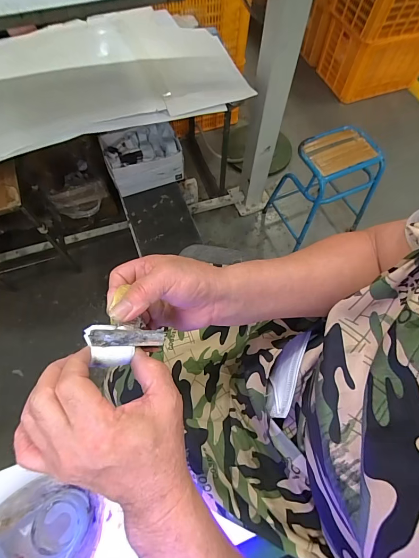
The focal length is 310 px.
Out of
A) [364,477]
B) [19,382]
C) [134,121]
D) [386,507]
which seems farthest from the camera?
[19,382]

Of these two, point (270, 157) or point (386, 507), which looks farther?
point (270, 157)

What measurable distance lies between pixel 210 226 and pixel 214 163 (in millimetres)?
407

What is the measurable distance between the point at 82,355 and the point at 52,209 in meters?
1.382

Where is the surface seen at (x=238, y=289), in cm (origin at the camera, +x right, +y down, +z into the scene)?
(3.0, 1.1, 32.5)

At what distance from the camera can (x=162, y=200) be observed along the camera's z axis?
4.387 ft

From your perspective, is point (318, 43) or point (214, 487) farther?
point (318, 43)

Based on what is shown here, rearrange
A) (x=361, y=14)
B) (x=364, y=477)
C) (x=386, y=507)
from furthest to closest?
(x=361, y=14) → (x=364, y=477) → (x=386, y=507)

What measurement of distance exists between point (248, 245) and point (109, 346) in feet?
4.629

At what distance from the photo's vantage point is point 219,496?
428 mm

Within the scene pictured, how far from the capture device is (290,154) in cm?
178.1

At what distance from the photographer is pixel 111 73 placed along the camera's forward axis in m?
1.102

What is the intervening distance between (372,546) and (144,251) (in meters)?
1.167

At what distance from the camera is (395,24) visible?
62.06 inches

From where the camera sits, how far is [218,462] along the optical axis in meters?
0.436

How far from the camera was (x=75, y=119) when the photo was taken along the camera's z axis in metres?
0.973

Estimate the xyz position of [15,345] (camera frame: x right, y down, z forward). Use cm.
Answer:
(-85.4, 29.4, 138.5)

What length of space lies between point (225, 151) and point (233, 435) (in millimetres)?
1606

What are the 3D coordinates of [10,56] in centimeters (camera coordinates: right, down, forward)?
(-75.3, -84.4, 119.3)

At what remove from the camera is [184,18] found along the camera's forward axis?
4.386ft

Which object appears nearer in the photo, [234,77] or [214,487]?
[214,487]

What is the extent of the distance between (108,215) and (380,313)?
151.3cm

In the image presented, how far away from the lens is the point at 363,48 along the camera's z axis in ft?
5.605
